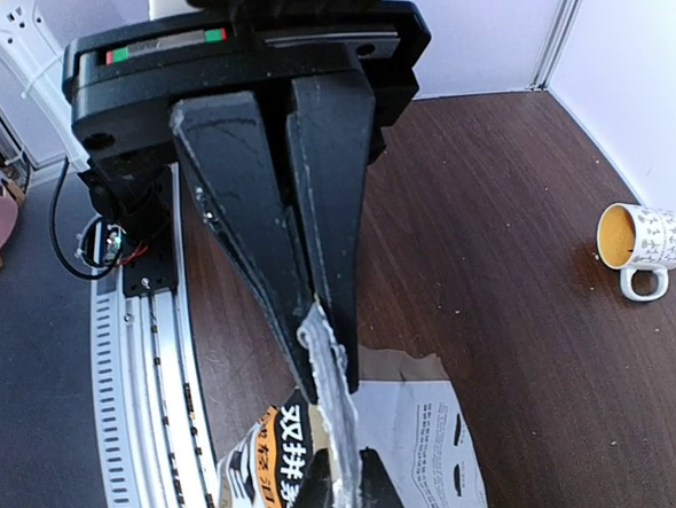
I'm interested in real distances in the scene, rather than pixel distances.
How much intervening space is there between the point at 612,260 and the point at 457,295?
0.776ft

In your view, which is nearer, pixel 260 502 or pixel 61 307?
pixel 260 502

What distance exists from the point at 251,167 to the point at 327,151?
0.66 inches

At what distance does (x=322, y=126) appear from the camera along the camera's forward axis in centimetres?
8.2

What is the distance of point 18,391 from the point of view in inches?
13.41

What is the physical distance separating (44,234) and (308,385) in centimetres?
56.2

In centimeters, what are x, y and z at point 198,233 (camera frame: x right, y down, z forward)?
(-17.4, -2.6, 46.6)

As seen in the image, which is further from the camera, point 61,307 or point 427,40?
point 61,307

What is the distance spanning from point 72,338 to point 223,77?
44.5cm

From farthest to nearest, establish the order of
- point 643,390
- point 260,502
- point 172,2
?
point 643,390, point 260,502, point 172,2

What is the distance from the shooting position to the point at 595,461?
0.321 meters

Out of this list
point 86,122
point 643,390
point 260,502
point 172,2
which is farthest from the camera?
point 643,390

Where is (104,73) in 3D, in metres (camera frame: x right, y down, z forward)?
(-0.052, -0.040, 0.070)

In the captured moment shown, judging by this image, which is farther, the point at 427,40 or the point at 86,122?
the point at 427,40

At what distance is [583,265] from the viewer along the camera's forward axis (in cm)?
45.2

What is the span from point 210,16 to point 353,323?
0.082m

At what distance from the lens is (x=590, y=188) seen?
52.7 centimetres

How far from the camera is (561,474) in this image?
0.317 meters

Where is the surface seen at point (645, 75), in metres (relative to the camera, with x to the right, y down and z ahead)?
(0.512, -0.299, 0.458)

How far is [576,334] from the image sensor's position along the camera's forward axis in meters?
0.401

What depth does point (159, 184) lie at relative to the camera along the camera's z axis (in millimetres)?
502

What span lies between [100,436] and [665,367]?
0.689m

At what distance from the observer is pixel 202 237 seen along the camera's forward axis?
46.3cm
